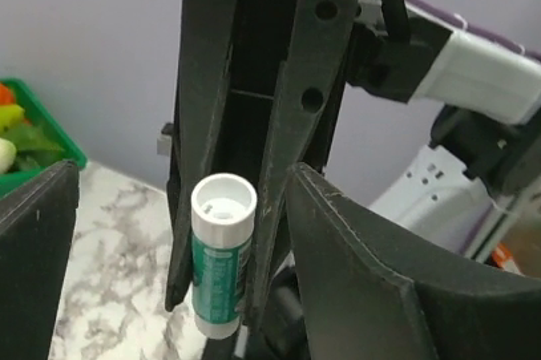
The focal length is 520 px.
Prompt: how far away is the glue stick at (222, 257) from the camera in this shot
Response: 157 millimetres

